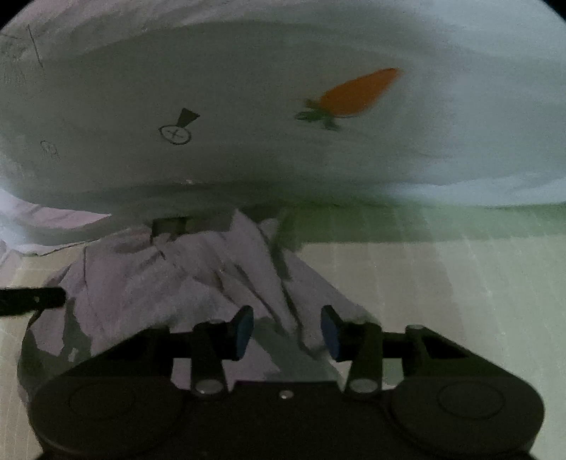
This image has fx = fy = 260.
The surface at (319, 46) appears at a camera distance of 120 millimeters.
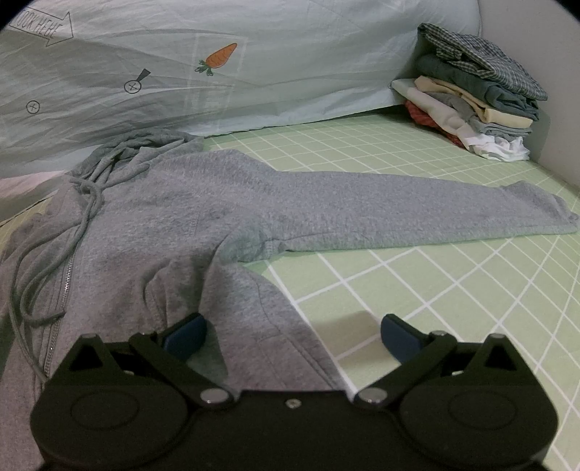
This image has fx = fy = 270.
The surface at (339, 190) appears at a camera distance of 267 millimeters.
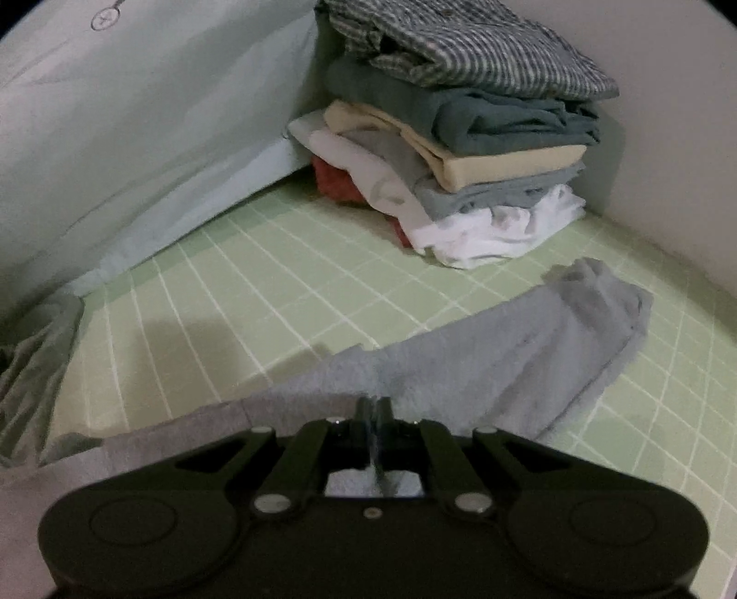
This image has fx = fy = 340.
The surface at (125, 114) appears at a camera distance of 218 millimeters.
